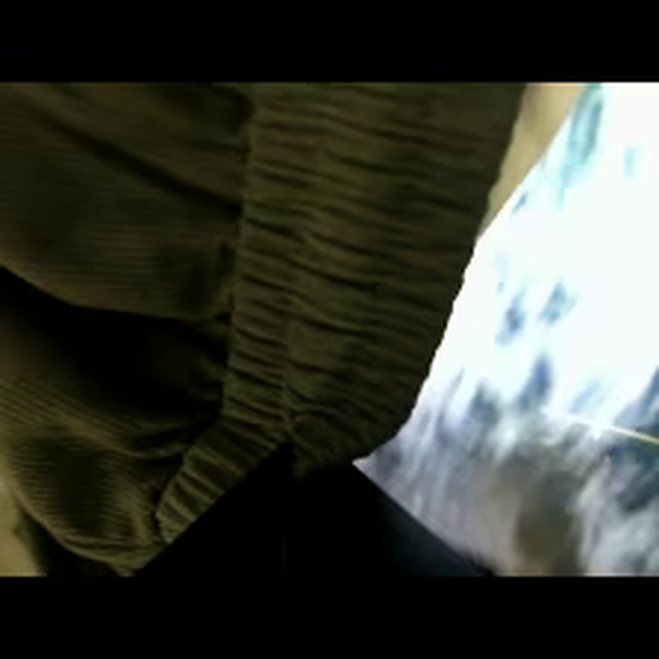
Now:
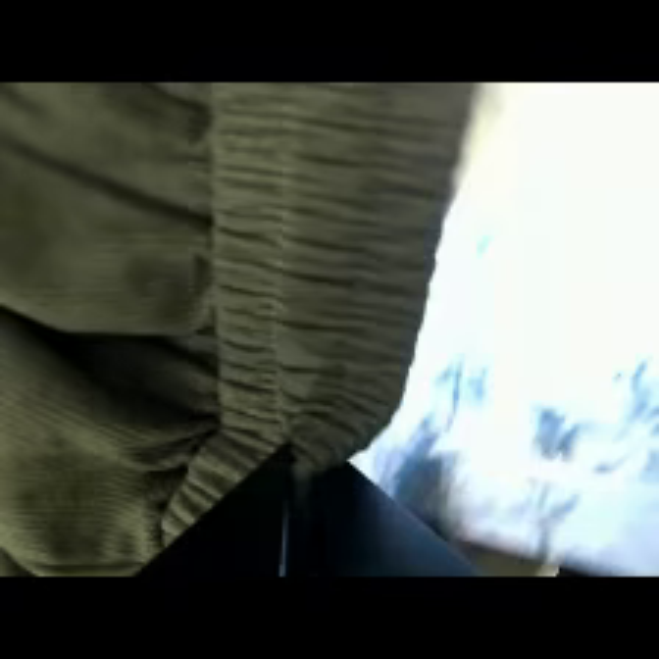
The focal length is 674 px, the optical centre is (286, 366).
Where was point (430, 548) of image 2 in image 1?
on the gripper
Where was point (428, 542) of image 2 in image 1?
on the gripper
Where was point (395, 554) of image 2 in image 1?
on the gripper
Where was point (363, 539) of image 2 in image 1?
on the gripper
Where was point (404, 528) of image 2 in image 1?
on the gripper
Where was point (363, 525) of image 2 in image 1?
on the gripper
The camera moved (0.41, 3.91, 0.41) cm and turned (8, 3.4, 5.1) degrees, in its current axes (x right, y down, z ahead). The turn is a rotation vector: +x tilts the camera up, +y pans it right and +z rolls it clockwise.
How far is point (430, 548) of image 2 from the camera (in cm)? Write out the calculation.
Same point in image 1: it moves with the camera, so can't triangulate
Depth: about 11.1 cm
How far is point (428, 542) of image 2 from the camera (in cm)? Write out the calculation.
Same point in image 1: it moves with the camera, so can't triangulate
Depth: about 11.3 cm
